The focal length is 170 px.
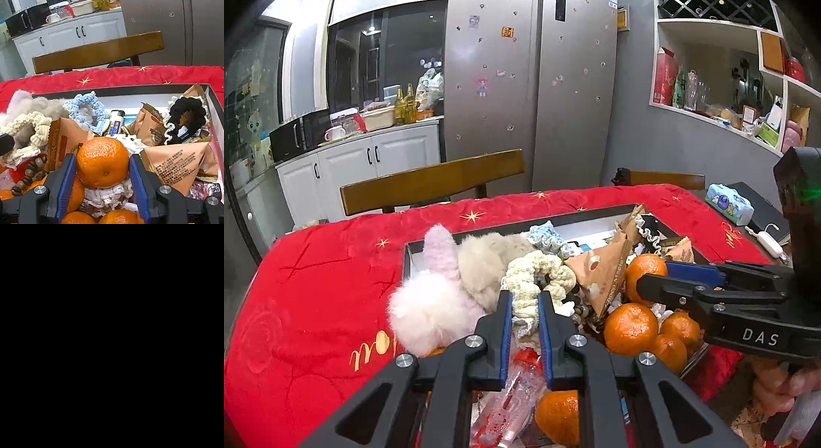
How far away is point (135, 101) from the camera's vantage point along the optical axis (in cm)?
23.1

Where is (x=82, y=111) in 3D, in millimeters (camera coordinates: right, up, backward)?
(-37, 1, -205)

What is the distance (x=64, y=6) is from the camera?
4.732 ft

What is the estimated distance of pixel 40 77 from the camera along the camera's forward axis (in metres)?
0.416

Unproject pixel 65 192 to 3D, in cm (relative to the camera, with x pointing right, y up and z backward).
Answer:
(-2.5, -4.3, -7.8)

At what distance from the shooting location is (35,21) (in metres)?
1.421

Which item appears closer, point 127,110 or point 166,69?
point 127,110

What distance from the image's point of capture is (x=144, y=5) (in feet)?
2.727

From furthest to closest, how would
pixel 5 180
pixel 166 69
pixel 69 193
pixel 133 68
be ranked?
pixel 133 68 → pixel 166 69 → pixel 5 180 → pixel 69 193

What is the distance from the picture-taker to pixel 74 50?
583mm

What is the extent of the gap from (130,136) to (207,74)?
0.801 feet

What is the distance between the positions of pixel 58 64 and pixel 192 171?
1.942ft

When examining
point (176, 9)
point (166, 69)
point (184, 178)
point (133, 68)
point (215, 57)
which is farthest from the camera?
point (215, 57)

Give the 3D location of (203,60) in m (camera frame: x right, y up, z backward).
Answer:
(0.619, 0.352, -0.954)

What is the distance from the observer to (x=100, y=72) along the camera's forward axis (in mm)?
355

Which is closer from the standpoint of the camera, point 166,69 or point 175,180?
point 175,180

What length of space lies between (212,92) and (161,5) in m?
0.877

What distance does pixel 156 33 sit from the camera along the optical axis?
0.506 m

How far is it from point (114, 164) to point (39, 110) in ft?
0.399

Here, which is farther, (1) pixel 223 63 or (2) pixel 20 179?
(1) pixel 223 63

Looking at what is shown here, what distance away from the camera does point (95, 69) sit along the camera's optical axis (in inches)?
14.77

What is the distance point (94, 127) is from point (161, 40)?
45.6cm

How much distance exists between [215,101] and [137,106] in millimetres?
108
